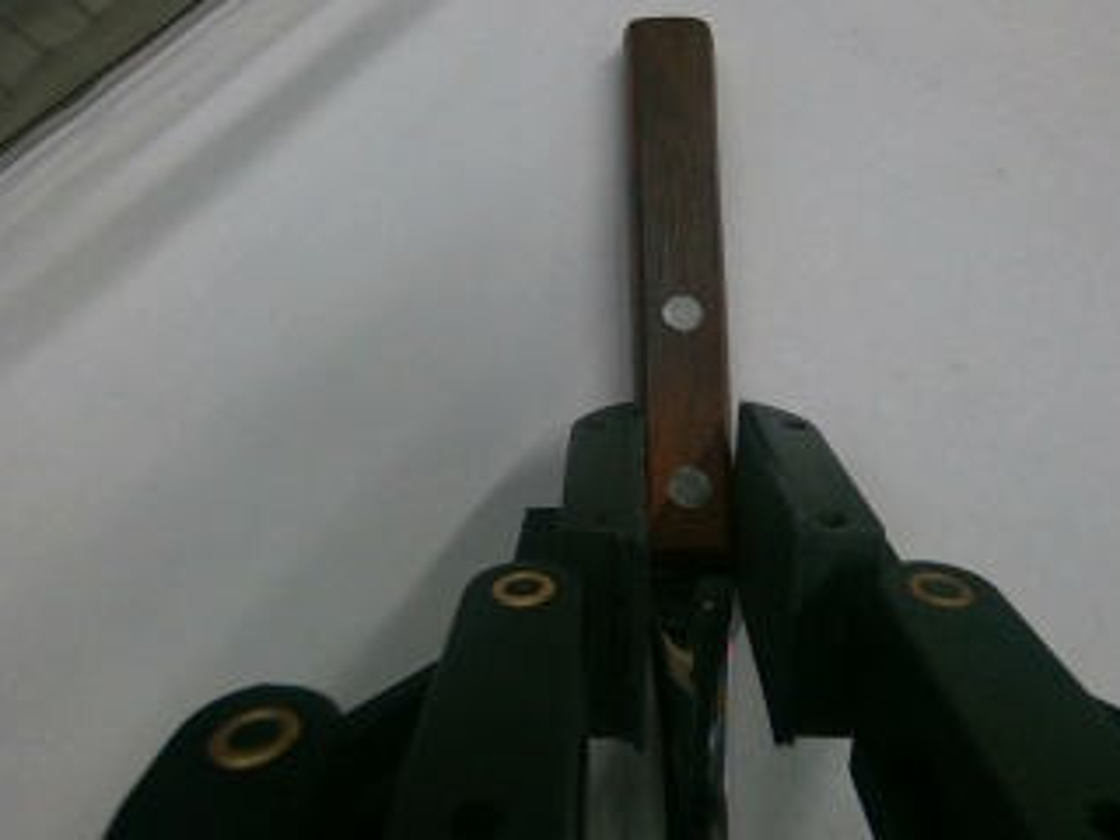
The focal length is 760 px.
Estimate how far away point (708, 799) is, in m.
0.09
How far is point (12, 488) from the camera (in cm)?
11.2
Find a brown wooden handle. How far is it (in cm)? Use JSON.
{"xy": [666, 43], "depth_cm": 12.0}
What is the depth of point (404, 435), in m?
0.12
